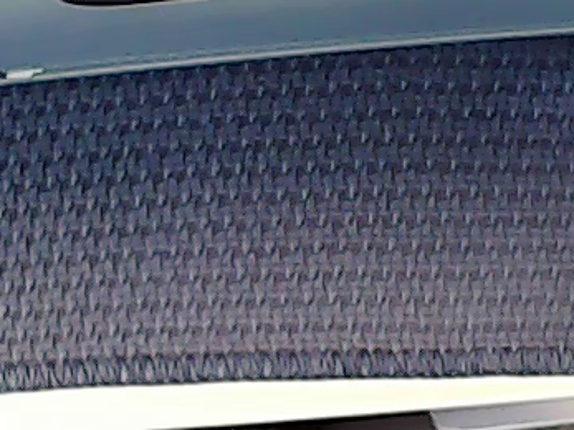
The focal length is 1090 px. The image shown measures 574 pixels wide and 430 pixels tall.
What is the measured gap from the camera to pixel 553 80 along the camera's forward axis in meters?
0.264

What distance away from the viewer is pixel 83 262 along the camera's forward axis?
27.1cm

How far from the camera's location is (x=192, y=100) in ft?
0.878

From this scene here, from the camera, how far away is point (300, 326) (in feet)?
0.888

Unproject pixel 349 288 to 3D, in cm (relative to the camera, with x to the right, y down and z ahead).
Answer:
(1.6, 1.8, 27.0)

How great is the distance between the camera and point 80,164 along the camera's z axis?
0.270m

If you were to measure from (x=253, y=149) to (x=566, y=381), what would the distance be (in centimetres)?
10.2

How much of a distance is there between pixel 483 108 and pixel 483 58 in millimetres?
12

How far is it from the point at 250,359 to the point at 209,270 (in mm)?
25

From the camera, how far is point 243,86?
0.267m

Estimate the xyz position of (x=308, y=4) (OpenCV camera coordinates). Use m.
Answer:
(0.005, -0.046, 0.236)

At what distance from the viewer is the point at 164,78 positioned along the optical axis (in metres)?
0.268

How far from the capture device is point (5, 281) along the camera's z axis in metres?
0.272

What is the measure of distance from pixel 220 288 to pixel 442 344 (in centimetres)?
5.7

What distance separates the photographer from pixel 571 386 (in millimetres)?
283

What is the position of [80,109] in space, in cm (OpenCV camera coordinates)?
(-5.1, -2.6, 26.9)

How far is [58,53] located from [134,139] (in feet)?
0.092

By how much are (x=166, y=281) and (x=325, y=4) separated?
0.266 ft
